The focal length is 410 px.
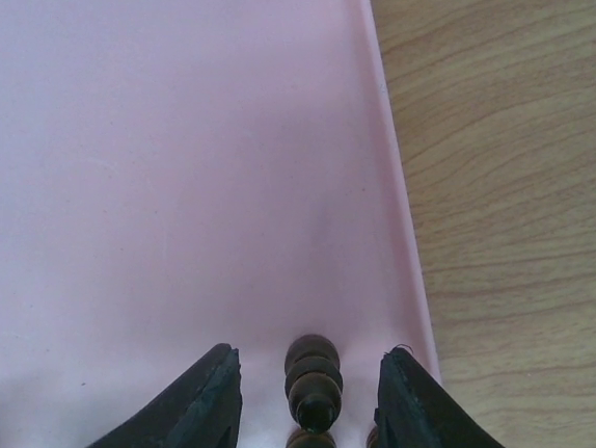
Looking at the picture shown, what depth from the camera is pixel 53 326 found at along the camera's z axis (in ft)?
0.425

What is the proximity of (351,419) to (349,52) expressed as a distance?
0.385 ft

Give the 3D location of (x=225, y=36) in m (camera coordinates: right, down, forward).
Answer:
(-0.023, -0.060, 0.131)

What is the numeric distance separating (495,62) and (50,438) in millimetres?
188

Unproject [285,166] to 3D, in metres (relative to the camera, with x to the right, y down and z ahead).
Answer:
(-0.004, -0.018, 0.130)

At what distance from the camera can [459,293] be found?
0.431 ft

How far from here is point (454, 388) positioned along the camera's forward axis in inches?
5.15

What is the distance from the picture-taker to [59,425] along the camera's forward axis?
12.9cm

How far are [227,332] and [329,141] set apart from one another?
2.70 inches

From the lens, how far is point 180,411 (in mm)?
62

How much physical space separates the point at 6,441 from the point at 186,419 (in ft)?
0.356

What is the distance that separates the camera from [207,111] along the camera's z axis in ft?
0.428

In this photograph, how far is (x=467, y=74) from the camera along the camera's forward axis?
133mm

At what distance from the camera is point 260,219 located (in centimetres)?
13.0

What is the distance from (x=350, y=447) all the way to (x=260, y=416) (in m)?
0.031

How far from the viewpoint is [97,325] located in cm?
12.9

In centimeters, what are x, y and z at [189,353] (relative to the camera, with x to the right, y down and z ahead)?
(-3.4, 4.1, 12.9)

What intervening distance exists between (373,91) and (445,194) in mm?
41
